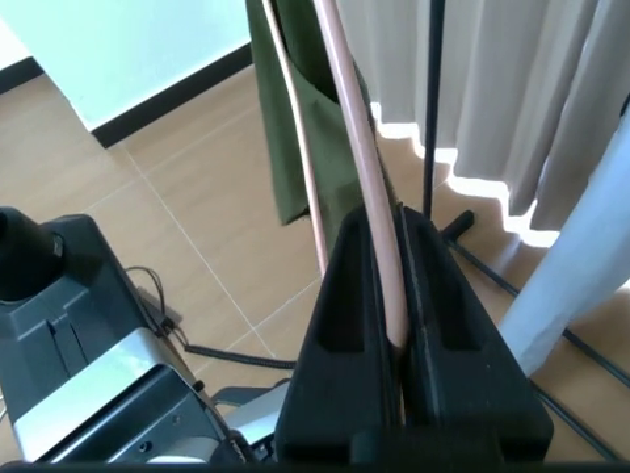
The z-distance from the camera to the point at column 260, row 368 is 1126 mm.
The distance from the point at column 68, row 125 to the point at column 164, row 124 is 486 mm.
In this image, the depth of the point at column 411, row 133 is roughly 1407 mm.
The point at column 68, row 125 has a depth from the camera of 1942 mm.
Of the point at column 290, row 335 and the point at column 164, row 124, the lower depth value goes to the point at column 290, row 335.
